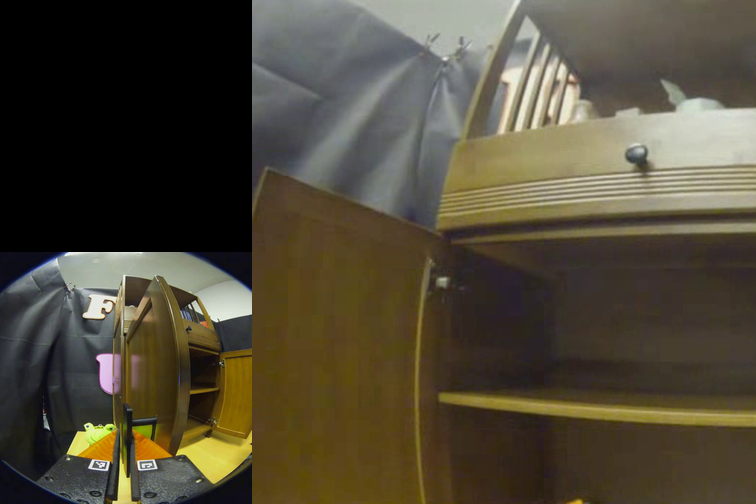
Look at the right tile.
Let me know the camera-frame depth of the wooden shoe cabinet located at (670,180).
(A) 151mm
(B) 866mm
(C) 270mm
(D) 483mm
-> (D)
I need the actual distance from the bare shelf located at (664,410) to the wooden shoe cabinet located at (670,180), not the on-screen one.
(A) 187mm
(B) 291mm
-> (B)
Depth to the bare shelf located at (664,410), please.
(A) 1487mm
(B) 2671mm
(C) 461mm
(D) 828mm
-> (C)
